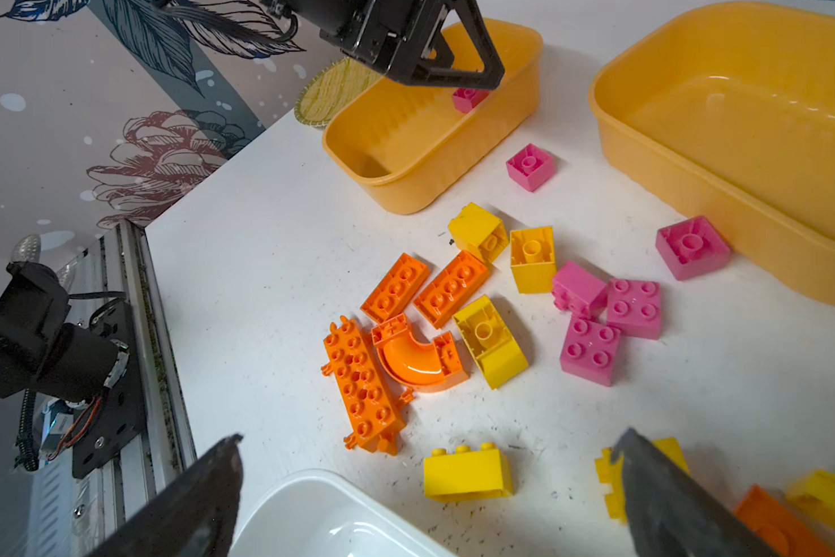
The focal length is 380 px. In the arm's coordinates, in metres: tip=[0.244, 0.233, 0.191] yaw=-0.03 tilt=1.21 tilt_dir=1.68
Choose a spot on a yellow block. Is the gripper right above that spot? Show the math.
Yellow block: pixel (466, 475)
Going straight down, the gripper lands at: (532, 531)
Offset right in the image ≈ -0.030 m
Offset up in the image ≈ 0.024 m
Image right, in the arm's axes = (cos(yaw), sin(yaw)) = (cos(-0.03), sin(-0.03)) = (1.000, -0.030)
Image up, in the arm's axes = (-sin(yaw), cos(yaw)) = (0.030, 1.000)
Move = offset right * image right + offset up * image up = -0.030 * (1.000, -0.030) + 0.024 * (0.030, 1.000) = (-0.029, 0.025) m
Target = tip + move = (0.244, 0.233) + (-0.029, 0.025) = (0.215, 0.258) m
Distance to move = sqrt((-0.029)^2 + 0.025^2) = 0.038 m
Lined up (within 0.02 m)? 0.038 >= 0.02, so no
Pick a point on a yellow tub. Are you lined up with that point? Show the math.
Yellow tub: pixel (794, 123)
Going straight down, the gripper lands at: (532, 531)
Offset right in the image ≈ 0.254 m
Offset up in the image ≈ 0.240 m
Image right, in the arm's axes = (cos(yaw), sin(yaw)) = (cos(-0.03), sin(-0.03)) = (1.000, -0.030)
Image up, in the arm's axes = (-sin(yaw), cos(yaw)) = (0.030, 1.000)
Move = offset right * image right + offset up * image up = 0.254 * (1.000, -0.030) + 0.240 * (0.030, 1.000) = (0.261, 0.232) m
Target = tip + move = (0.244, 0.233) + (0.261, 0.232) = (0.505, 0.465) m
Distance to move = sqrt(0.261^2 + 0.232^2) = 0.349 m
Lined up (within 0.02 m)? 0.349 >= 0.02, so no
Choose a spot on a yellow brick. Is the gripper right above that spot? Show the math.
Yellow brick: pixel (477, 230)
Going straight down, the gripper lands at: (532, 531)
Offset right in the image ≈ -0.008 m
Offset up in the image ≈ 0.196 m
Image right, in the arm's axes = (cos(yaw), sin(yaw)) = (cos(-0.03), sin(-0.03)) = (1.000, -0.030)
Image up, in the arm's axes = (-sin(yaw), cos(yaw)) = (0.030, 1.000)
Move = offset right * image right + offset up * image up = -0.008 * (1.000, -0.030) + 0.196 * (0.030, 1.000) = (-0.002, 0.196) m
Target = tip + move = (0.244, 0.233) + (-0.002, 0.196) = (0.242, 0.429) m
Distance to move = sqrt((-0.002)^2 + 0.196^2) = 0.196 m
Lined up (within 0.02 m)? 0.196 >= 0.02, so no
